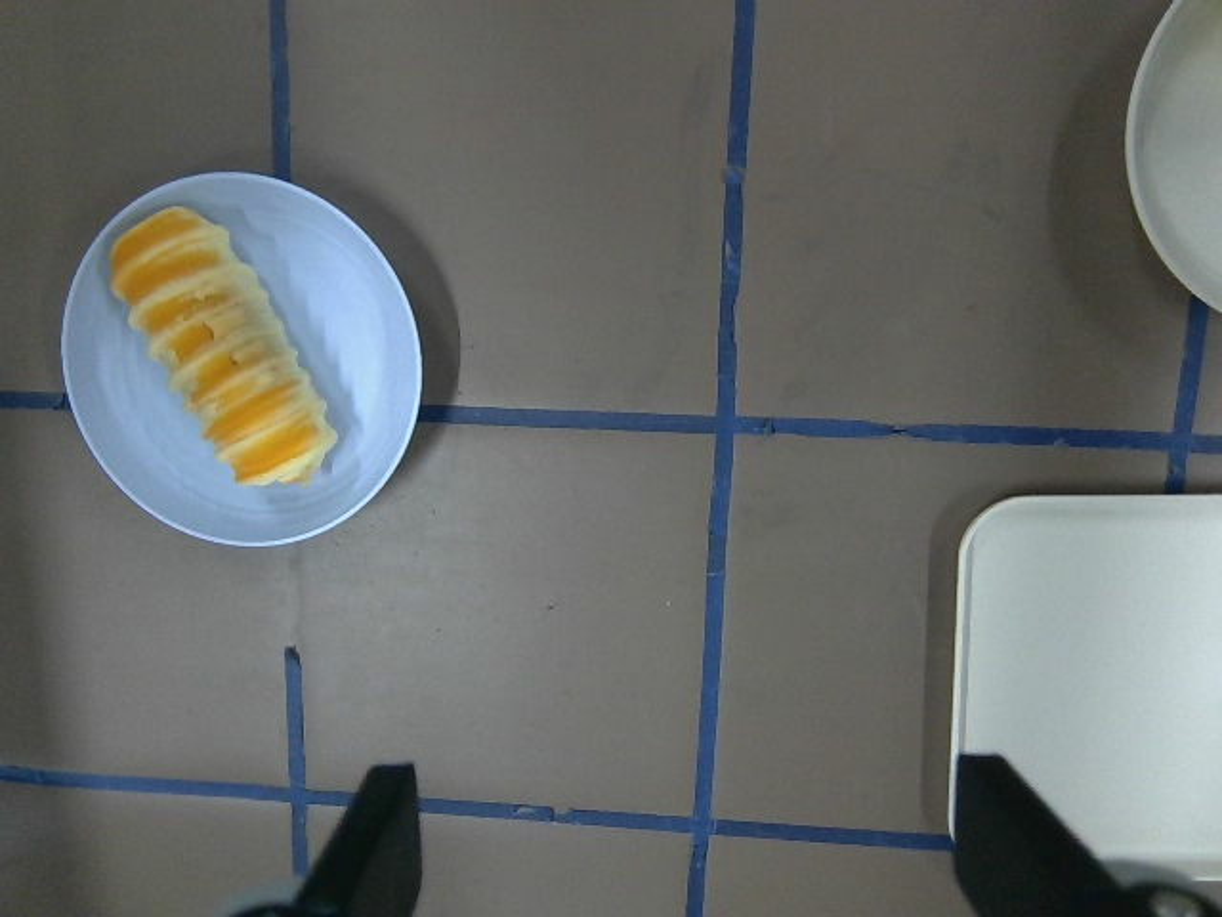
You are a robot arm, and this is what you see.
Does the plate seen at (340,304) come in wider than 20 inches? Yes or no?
no
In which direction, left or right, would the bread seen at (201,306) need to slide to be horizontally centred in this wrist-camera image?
right
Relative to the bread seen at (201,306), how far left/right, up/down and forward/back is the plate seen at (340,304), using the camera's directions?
right 2.4 inches / up 0.3 inches / forward 1.4 inches
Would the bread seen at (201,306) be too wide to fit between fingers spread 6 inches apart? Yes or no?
no
